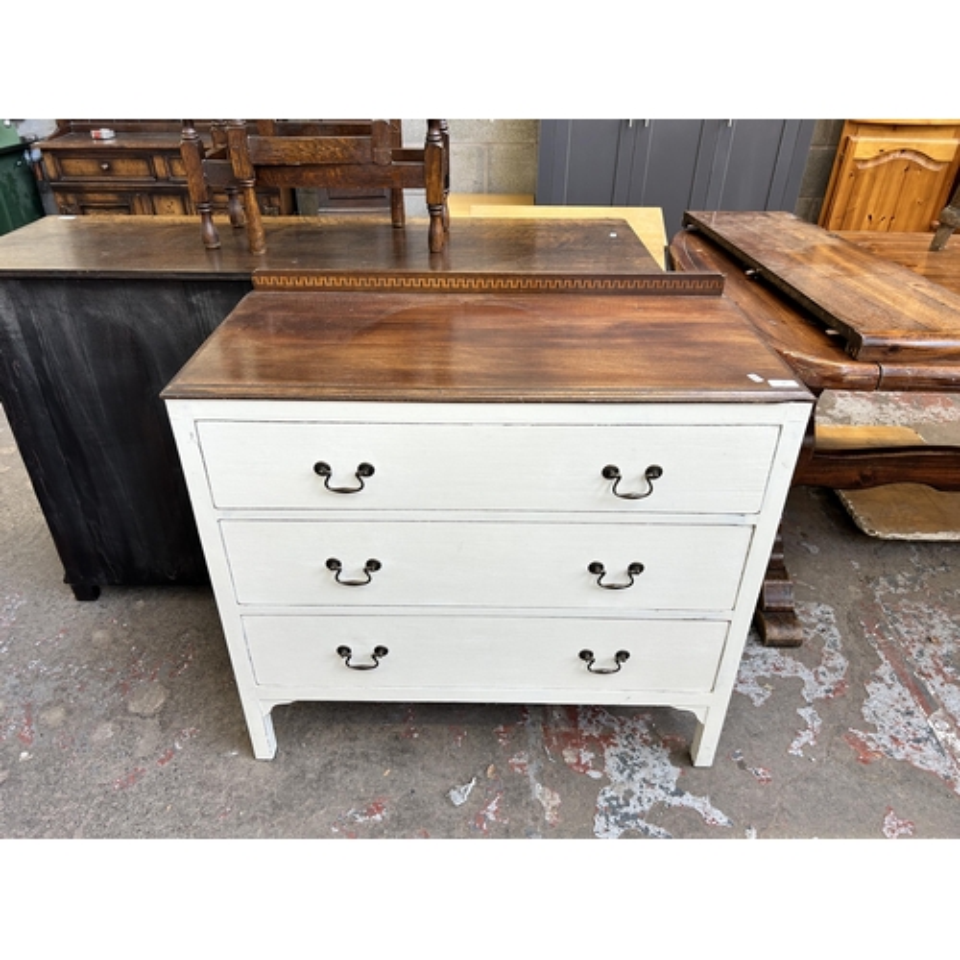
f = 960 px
the bottom drawer at 482,653 max extent:
0.80 metres
depth to the top drawer at 486,467:
1.44 metres
lens-to-chest of drawers at 488,500 distance:
1.46 metres
the bottom drawer at 482,653 depth from viewpoint:
1.63 metres
viewer distance to the middle drawer at 486,563:
1.53 metres
physical length of the chest of drawers at 488,500:
0.91 metres
longest side of the top drawer at 486,467:
0.84 metres
